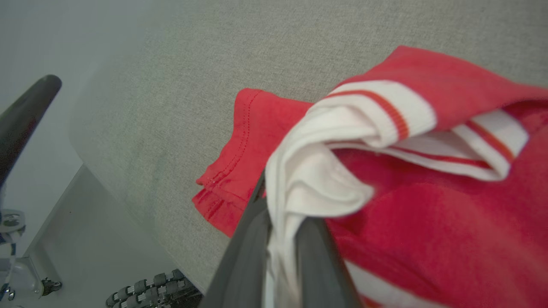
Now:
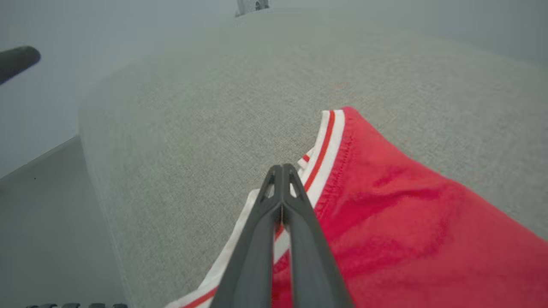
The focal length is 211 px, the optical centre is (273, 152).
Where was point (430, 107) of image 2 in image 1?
[333, 17]
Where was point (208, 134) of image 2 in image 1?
[167, 115]
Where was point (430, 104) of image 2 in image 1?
[333, 14]
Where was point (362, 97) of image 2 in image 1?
[277, 31]
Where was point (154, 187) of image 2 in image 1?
[146, 171]
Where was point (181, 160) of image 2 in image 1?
[155, 143]
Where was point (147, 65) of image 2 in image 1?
[101, 76]
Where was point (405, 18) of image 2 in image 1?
out of view
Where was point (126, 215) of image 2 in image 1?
[136, 198]
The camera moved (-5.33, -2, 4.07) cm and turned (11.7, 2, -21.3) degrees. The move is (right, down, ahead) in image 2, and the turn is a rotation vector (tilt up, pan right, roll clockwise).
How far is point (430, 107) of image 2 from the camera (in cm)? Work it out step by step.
Same point in image 1: (333, 17)
Lens distortion: small
With the camera's turn undone = (333, 17) rotated by (-11.7, -2, 21.3) degrees = (353, 97)
Shift in x = 353 - 430 = -77 px
Pixels from centre = 353 - 273 = 80 px
Depth = (focal length * move right - pixels from centre * move ahead) / shift = (211 * (-5.33) - 80 * 4.07) / (-77) = (-1124.63 - 325.6) / (-77) = -1450.23 / (-77) = 18.8 cm
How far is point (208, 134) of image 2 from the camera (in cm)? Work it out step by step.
Same point in image 1: (167, 115)
Lens distortion: small
With the camera's turn undone = (167, 115) rotated by (-11.7, -2, 21.3) degrees = (174, 121)
Shift in x = 174 - 208 = -34 px
Pixels from centre = 174 - 273 = -99 px
Depth = (focal length * move right - pixels from centre * move ahead) / shift = (211 * (-5.33) - (-99) * 4.07) / (-34) = (-1124.63 - (-402.93)) / (-34) = -721.7 / (-34) = 21.2 cm
